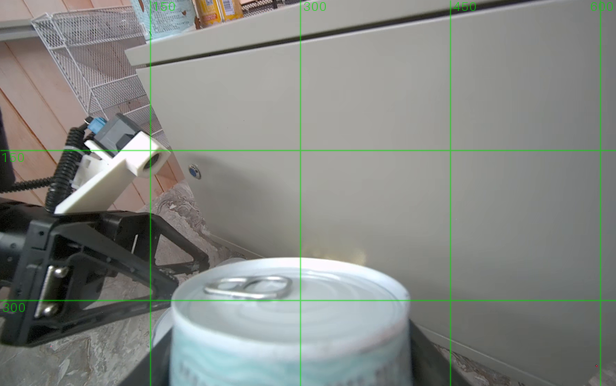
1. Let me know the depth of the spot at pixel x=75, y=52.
The spot at pixel x=75, y=52 sits about 17.7 inches away.
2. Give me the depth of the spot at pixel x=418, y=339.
3.5 inches or so.
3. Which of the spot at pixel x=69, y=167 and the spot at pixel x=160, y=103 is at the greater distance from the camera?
The spot at pixel x=160, y=103 sits farther back.
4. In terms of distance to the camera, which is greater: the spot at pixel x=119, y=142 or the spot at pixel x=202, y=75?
Probably the spot at pixel x=202, y=75.
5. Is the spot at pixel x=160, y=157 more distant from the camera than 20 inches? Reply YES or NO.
NO.
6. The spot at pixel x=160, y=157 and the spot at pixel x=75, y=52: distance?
About 20.0 inches, straight-line.
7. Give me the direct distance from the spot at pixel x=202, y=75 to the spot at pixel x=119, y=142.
Looks like 4.7 inches.
